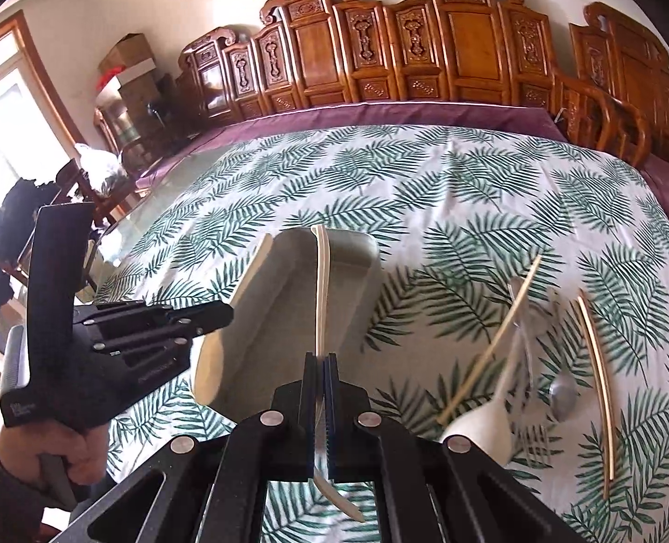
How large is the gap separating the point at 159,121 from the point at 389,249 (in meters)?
1.784

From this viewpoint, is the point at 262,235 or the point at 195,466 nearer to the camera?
the point at 195,466

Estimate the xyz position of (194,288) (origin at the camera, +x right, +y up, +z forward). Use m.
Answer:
(-0.203, -0.022, 0.381)

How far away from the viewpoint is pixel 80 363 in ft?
0.297

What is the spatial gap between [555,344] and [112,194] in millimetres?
2037

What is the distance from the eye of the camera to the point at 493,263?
11.39 inches

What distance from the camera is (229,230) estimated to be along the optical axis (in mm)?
456

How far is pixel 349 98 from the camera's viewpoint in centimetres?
115.9

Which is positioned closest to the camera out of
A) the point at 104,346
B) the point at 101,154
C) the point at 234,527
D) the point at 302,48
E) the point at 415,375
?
the point at 234,527

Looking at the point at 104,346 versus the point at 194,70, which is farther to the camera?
the point at 194,70

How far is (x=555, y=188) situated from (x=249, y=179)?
0.581 meters

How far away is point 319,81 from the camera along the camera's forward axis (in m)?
1.155

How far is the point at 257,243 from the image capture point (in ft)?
1.343

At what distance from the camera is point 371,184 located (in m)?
0.442

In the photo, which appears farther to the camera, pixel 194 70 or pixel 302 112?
pixel 194 70

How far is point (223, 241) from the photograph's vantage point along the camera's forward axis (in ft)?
1.445

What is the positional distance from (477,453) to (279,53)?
1.602 metres

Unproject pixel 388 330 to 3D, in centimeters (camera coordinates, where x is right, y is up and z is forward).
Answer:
(5.2, -5.7, 26.9)

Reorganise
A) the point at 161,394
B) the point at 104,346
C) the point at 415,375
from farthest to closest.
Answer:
the point at 161,394, the point at 415,375, the point at 104,346

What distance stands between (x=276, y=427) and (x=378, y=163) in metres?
0.480

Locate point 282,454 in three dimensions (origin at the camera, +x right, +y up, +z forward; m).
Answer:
(-0.014, -0.051, 0.067)

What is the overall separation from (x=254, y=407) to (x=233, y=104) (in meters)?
1.691

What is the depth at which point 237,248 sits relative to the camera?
0.415m
